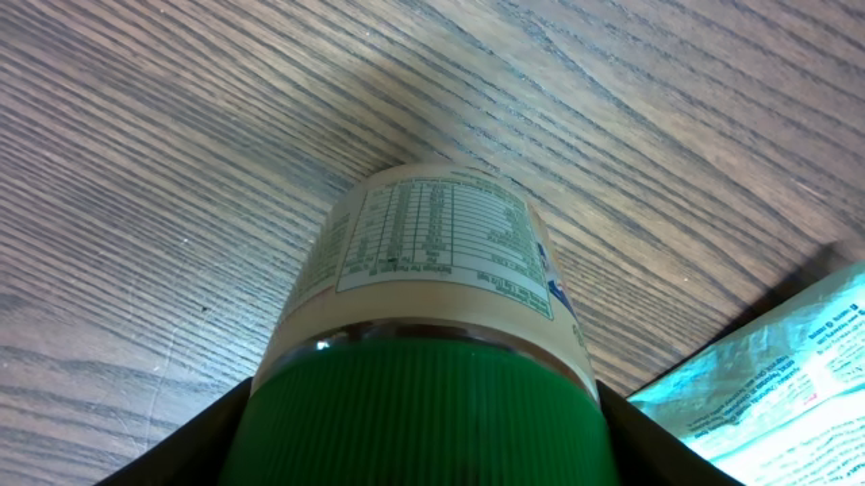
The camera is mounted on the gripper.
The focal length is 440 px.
The end effector points straight at the white label @ (442, 228) after shifting 0 centimeters to the right and 4 centimeters up.
Measured from the camera, the white label @ (442, 228) is 8 centimeters away.
